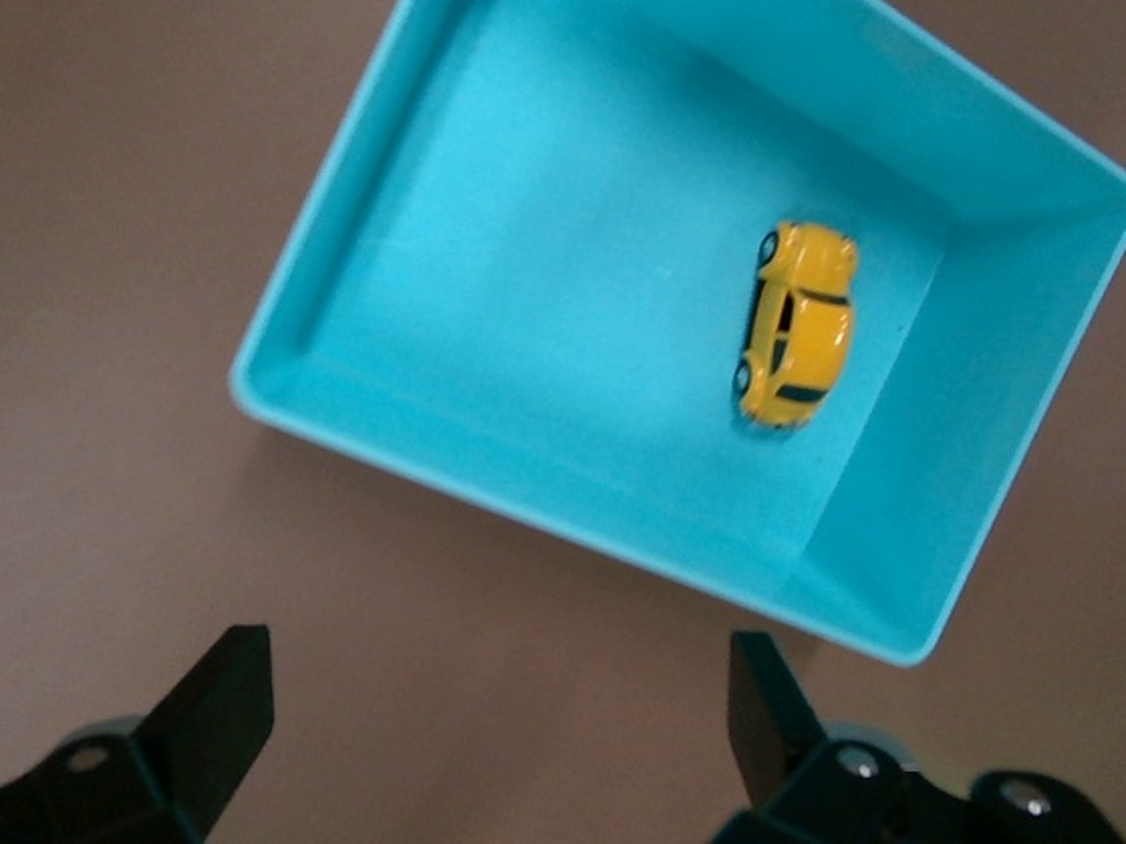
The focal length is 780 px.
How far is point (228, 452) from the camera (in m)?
0.363
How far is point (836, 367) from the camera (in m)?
0.394
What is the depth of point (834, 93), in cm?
38.0
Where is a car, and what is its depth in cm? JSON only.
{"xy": [798, 327], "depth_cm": 38.6}
